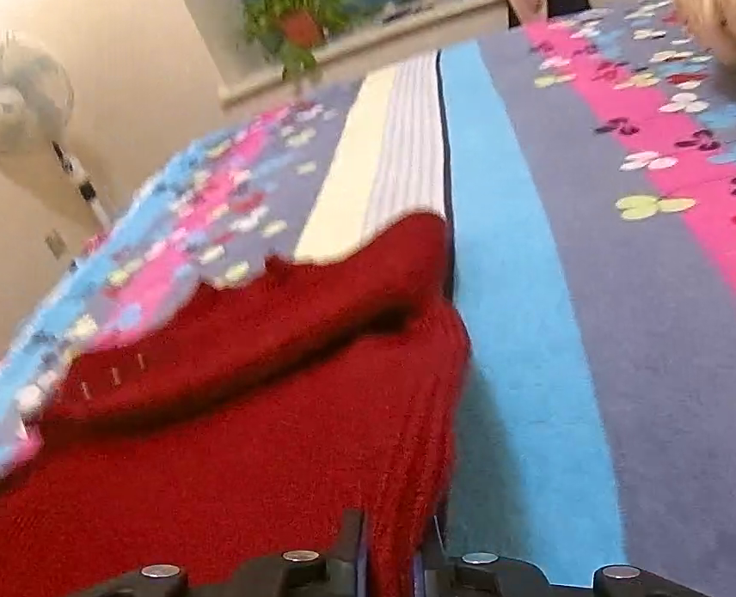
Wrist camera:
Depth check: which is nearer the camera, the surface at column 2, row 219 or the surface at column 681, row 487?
surface at column 681, row 487

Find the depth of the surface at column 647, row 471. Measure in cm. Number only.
32.8

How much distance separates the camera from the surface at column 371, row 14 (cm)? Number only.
240.0

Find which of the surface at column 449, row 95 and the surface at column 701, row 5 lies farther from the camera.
surface at column 449, row 95

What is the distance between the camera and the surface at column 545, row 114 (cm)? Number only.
91.5

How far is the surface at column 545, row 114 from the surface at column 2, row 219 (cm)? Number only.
190.6

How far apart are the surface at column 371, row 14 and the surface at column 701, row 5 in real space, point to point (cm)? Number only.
194.1

